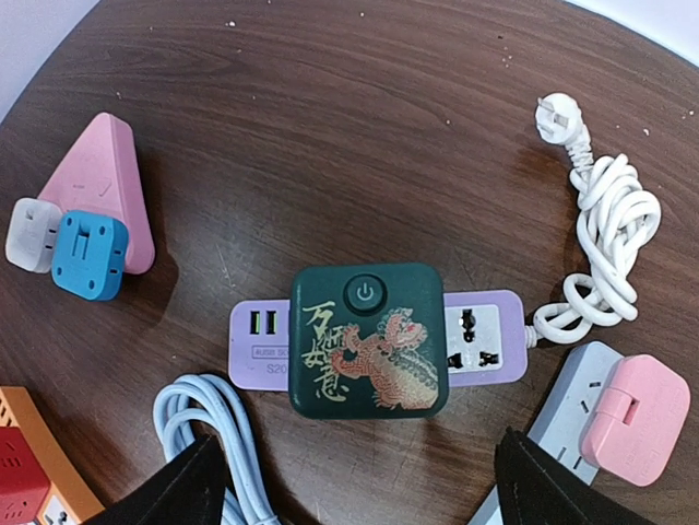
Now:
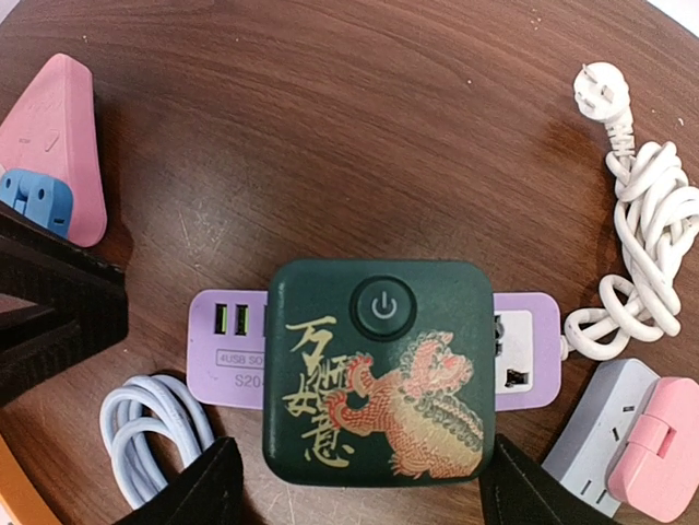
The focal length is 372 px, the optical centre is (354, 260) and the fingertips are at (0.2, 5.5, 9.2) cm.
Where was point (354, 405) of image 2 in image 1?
[348, 358]
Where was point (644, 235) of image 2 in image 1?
[603, 237]
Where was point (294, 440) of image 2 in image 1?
[309, 384]
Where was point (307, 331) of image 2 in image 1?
[316, 312]
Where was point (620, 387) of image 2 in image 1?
[585, 366]
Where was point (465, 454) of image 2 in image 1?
[426, 392]
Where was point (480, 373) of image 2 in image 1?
[432, 335]
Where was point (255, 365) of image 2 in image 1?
[282, 356]
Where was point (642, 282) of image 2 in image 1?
[598, 276]
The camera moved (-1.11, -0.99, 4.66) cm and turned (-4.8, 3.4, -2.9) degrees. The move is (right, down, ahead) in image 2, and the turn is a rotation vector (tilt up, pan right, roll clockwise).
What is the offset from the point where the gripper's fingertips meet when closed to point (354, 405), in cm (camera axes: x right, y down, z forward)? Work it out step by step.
Same point in image 1: (348, 358)
Lens distortion: small
Without the rotation = (348, 358) rotated by (4.8, -3.4, 2.9) degrees = (322, 325)
Disparity in y = 325 - 405 = -80 px
Pixels from centre = 325 - 260 = 65 px
Depth = (focal length × move down - pixels from centre × move ahead) / disparity = (372 × (-0.99) - 65 × 4.66) / (-80) = (-368.28 - 302.9) / (-80) = -671.18 / (-80) = 8.4 cm
Right of the camera ≈ 0.0 cm
Down from the camera ≈ 3.5 cm
From the fingertips = (right, down, depth) - fingertips = (0.0, 3.5, 8.4) - (0.2, 5.5, 9.2) = (-0.2, -2.0, -0.8) cm
Would closing now pinch that exact spot? no
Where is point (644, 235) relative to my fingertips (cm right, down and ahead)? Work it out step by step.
Same point in image 1: (603, 237)
Lens distortion: too large to triangulate
Estimated depth ≈ 15.2 cm
Right of the camera ≈ 15.1 cm
Down from the camera ≈ -1.3 cm
From the fingertips = (right, down, depth) - fingertips = (15.1, -1.3, 15.2) - (0.2, 5.5, 9.2) = (14.9, -6.8, 6.0) cm
Would closing now pinch that exact spot? no
